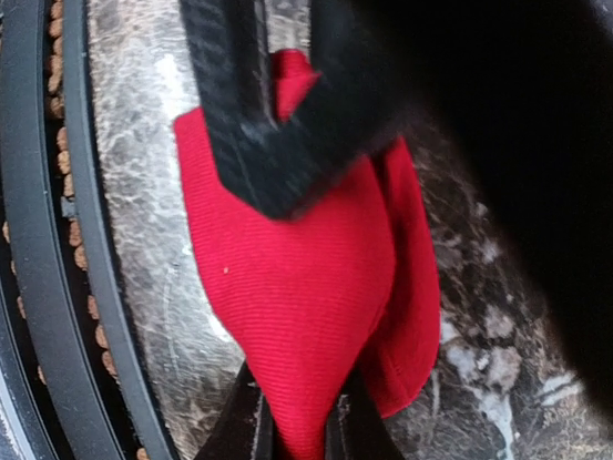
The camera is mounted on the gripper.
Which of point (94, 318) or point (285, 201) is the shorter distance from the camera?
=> point (285, 201)
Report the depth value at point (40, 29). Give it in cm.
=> 9.6
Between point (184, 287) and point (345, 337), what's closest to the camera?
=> point (345, 337)
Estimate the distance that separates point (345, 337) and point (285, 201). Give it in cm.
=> 2.6
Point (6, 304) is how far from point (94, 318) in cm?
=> 3.4
